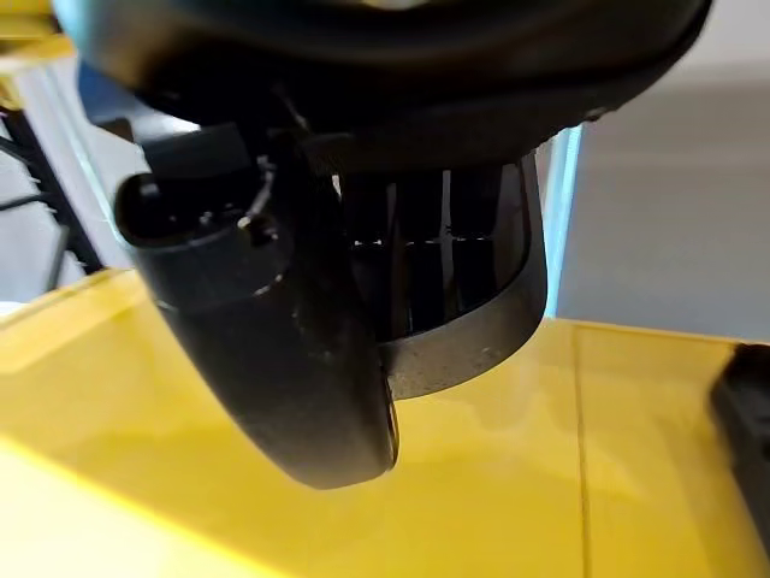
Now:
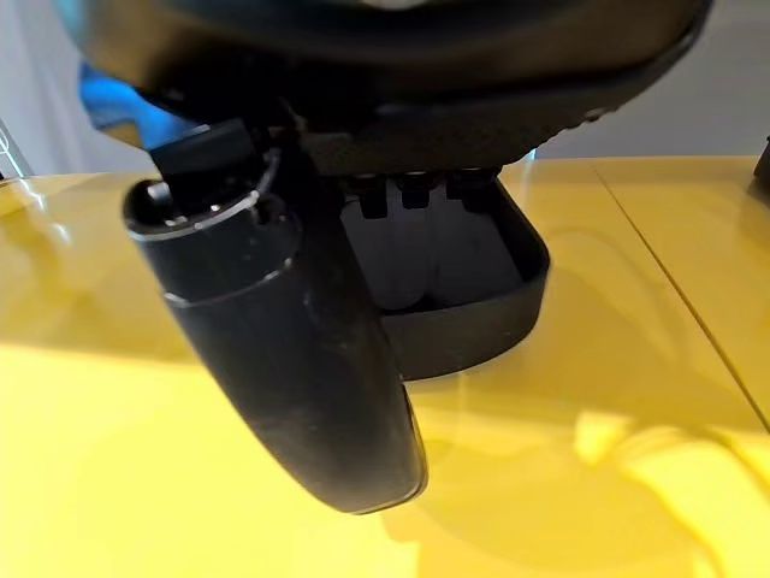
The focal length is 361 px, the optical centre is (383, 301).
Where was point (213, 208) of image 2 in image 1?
on the gripper
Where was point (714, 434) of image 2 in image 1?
out of view
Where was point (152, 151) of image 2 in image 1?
on the gripper
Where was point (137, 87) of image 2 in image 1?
on the gripper
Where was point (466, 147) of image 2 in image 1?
on the gripper
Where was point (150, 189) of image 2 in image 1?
on the gripper
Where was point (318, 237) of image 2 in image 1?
on the gripper
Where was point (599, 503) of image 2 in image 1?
out of view
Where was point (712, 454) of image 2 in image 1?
out of view
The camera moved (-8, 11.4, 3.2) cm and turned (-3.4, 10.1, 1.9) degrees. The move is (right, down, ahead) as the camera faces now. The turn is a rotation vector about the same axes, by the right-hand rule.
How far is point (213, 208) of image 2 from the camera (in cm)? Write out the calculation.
In image 1: it moves with the camera, so can't triangulate
Depth by eye ≈ 5.3 cm
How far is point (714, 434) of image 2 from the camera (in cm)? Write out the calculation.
In image 1: out of view, so can't triangulate
Depth by eye ≈ 14.9 cm
